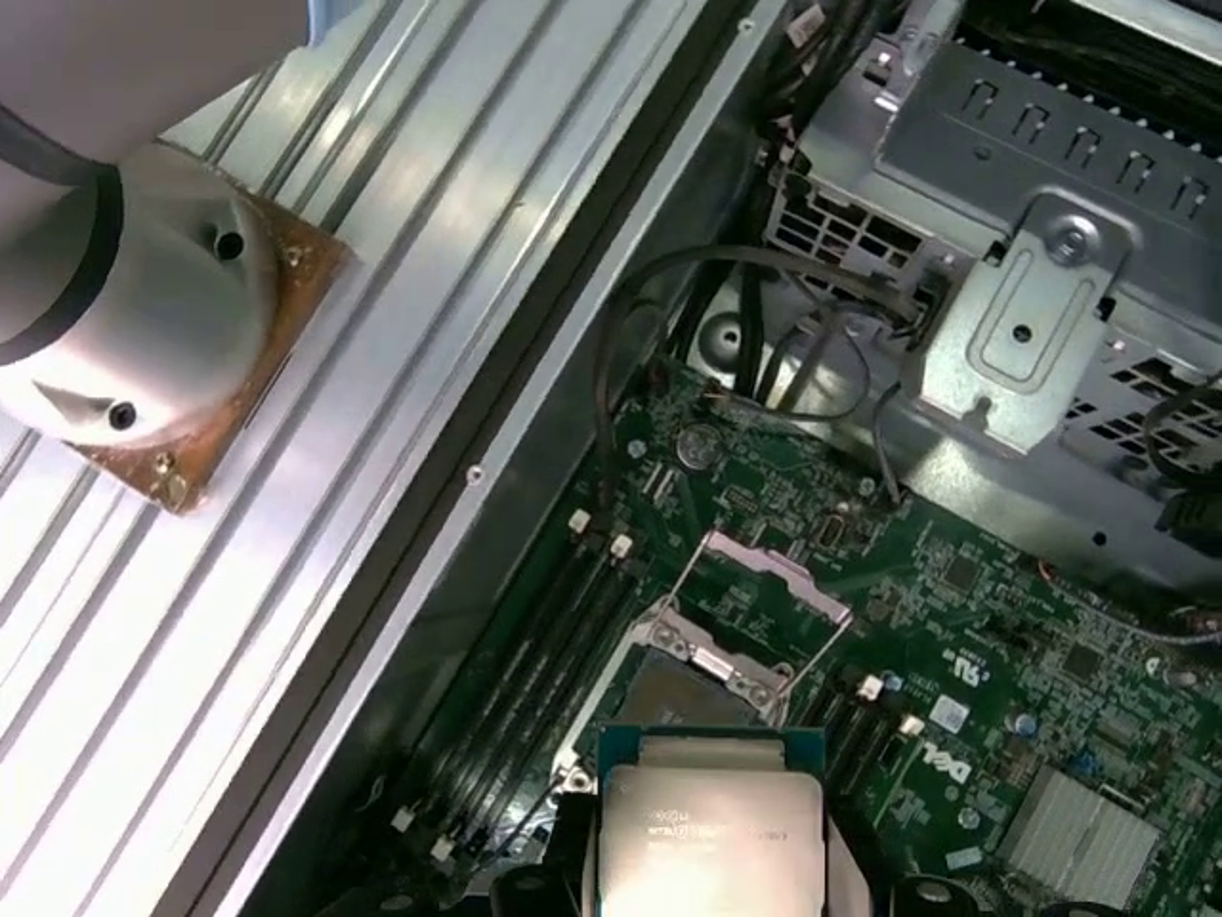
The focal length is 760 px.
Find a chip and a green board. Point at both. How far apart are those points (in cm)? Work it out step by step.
Chip: at (711, 831), depth ≈ 14.7 cm
Green board: at (993, 650), depth ≈ 31.5 cm
Gap across the image ≈ 14.0 cm
Depth gap = 31.5 - 14.7 = 16.8 cm
Total distance = √(gap across the image² + depth gap²) = √(14.0² + 16.8²) = 21.9 cm
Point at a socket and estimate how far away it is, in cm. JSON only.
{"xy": [678, 690], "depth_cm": 32.1}
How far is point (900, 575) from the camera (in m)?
0.322
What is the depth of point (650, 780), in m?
0.149
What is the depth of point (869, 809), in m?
0.298
